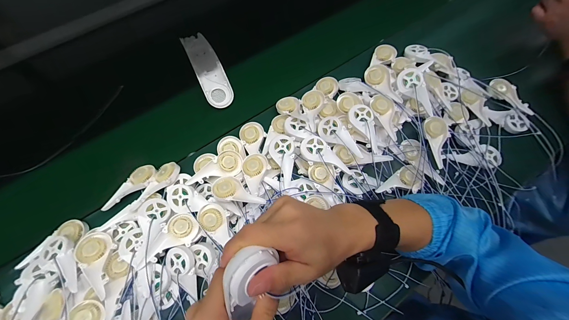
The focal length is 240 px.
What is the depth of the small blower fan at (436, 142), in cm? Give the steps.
Endpoints: (425, 119), (443, 167)
Physical span ≈ 8.9 cm
Span in pixels = sqrt((443 - 425)^2 + (167 - 119)^2) = 51 px
Depth = focal length * physical span / span in pixels = 240 * 8.9 / 51 = 41.9 cm
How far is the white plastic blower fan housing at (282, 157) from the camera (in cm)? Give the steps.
Endpoints: (270, 140), (290, 184)
Physical span ≈ 8.0 cm
Span in pixels = sqrt((290 - 270)^2 + (184 - 140)^2) = 48 px
Depth = focal length * physical span / span in pixels = 240 * 8.0 / 48 = 40.0 cm
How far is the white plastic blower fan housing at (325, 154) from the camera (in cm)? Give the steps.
Endpoints: (310, 135), (349, 174)
Physical span ≈ 9.0 cm
Span in pixels = sqrt((349 - 310)^2 + (174 - 135)^2) = 55 px
Depth = focal length * physical span / span in pixels = 240 * 9.0 / 55 = 39.3 cm
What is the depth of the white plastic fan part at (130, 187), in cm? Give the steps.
Endpoints: (103, 211), (150, 164)
Physical span ≈ 10.9 cm
Span in pixels = sqrt((150 - 103)^2 + (211 - 164)^2) = 66 px
Depth = focal length * physical span / span in pixels = 240 * 10.9 / 66 = 39.6 cm
